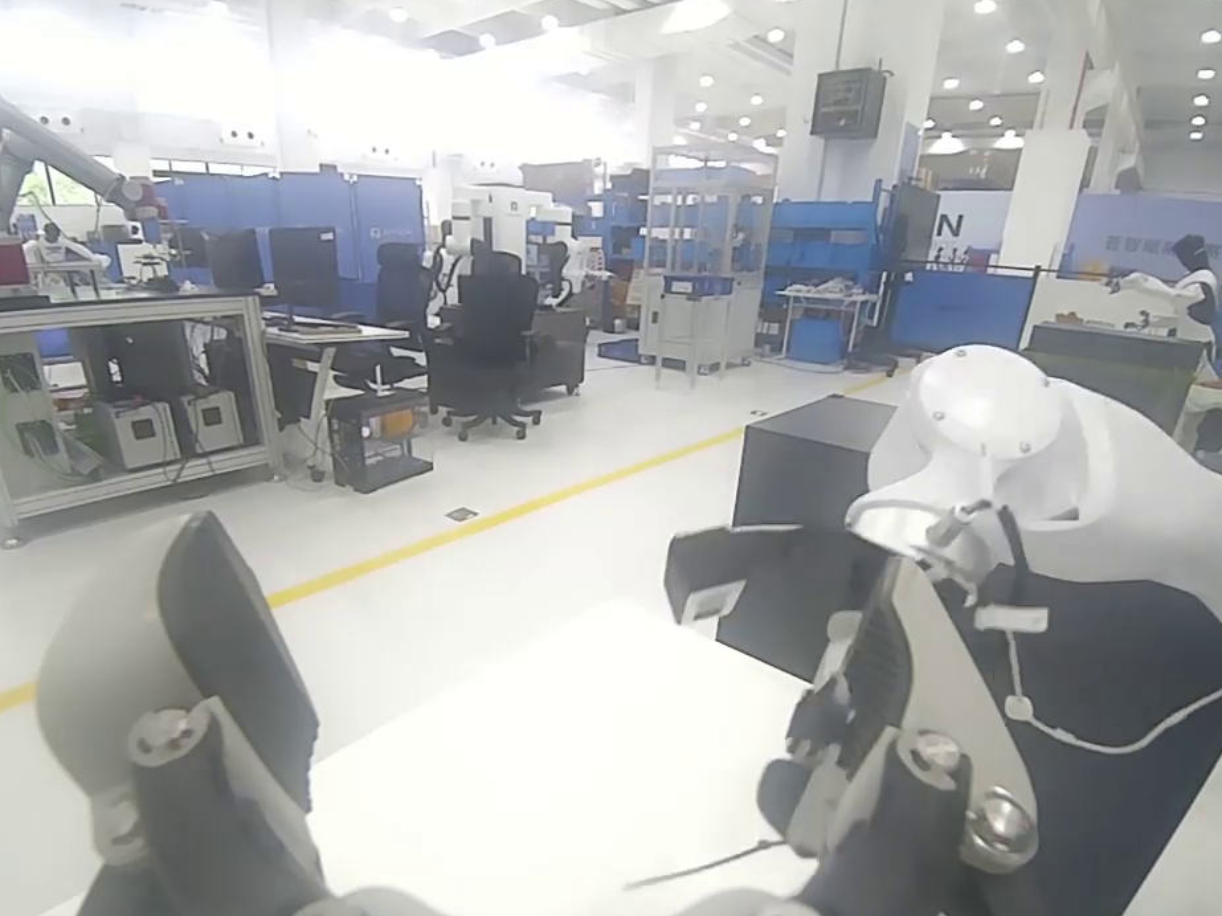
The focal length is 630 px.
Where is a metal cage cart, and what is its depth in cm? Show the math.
Pixel: (706, 228)
Edges: (642, 262), (763, 276)
Size in the image = sqrt((763 - 642)**2 + (276 - 262)**2) = 122 px
Actual size ~ 111.8 cm
Depth = focal length * actual size / size in the image = 630 * 111.8 / 122 = 577.3 cm
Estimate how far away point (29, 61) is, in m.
4.971
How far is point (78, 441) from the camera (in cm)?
276.5
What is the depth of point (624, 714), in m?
0.777
